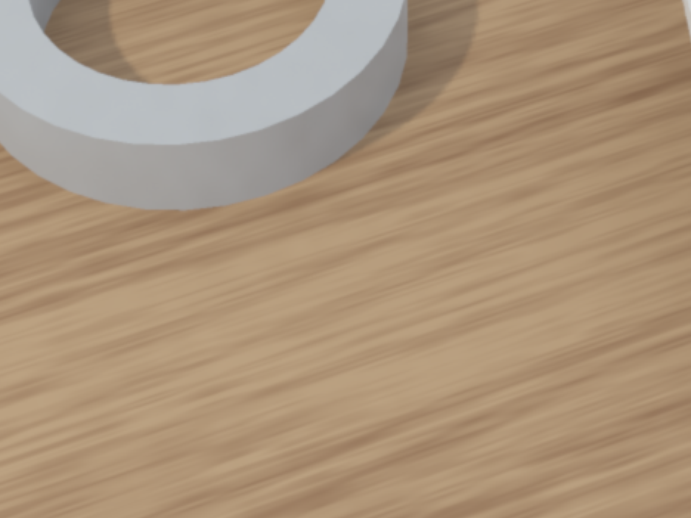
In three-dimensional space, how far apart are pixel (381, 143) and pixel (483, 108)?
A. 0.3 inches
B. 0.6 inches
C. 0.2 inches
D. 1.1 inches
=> D
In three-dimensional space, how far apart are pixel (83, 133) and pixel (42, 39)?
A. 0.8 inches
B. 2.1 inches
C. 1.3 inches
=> C
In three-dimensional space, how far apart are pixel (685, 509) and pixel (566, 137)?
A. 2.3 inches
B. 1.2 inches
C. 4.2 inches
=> C
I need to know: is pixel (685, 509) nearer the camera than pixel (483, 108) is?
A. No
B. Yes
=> B
